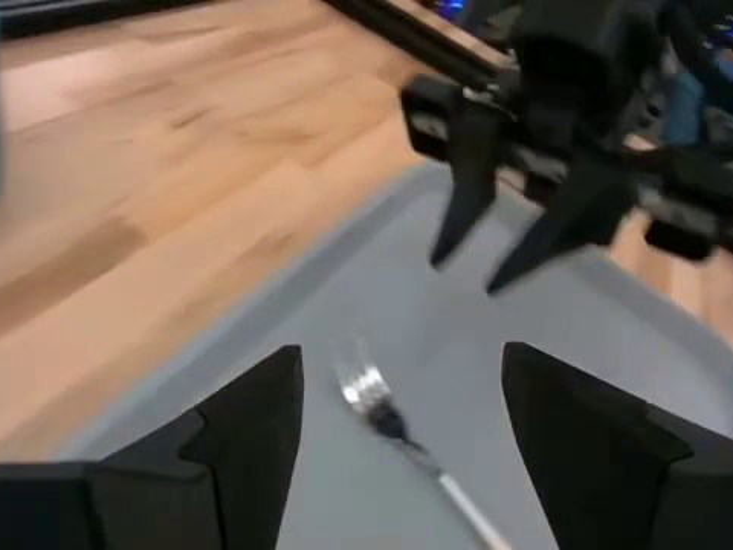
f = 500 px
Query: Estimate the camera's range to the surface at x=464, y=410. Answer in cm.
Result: 31.0 centimetres
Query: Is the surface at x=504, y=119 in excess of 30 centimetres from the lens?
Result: No
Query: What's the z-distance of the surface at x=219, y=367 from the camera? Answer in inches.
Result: 10.6 inches
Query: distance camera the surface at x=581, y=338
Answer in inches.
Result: 15.6 inches
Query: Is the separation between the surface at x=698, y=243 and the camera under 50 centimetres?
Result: Yes
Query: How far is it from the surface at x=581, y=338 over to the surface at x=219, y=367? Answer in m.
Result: 0.282 metres
